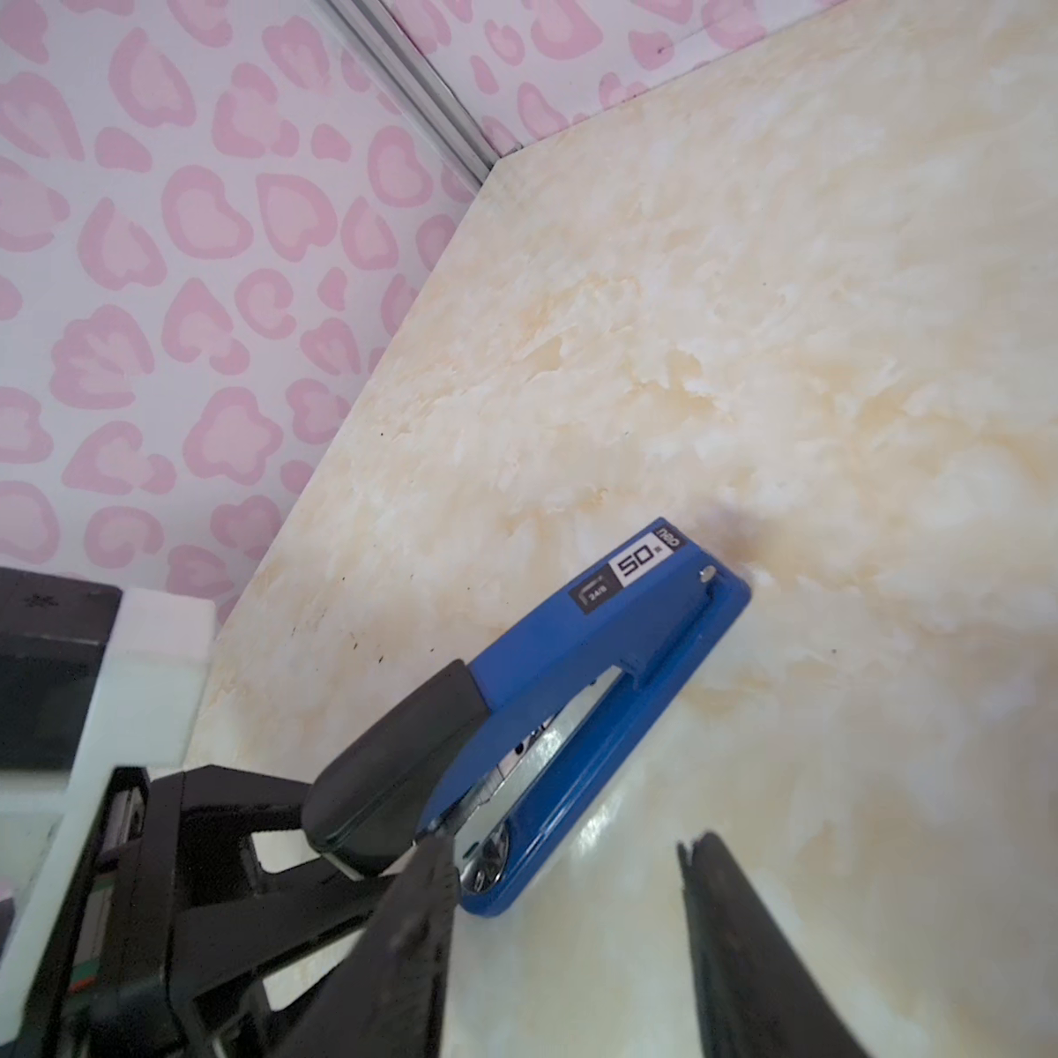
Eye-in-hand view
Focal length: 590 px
Prompt: I'd like to know the width of the blue stapler at pixel (x=489, y=758). No need to be exact.
Response: 6 cm

Prompt: Let me know the length of the blue stapler at pixel (x=489, y=758). No need to be exact.
Response: 13 cm

Prompt: Need depth of the blue stapler at pixel (x=489, y=758) from the camera. No need to be exact.
Response: 18 cm

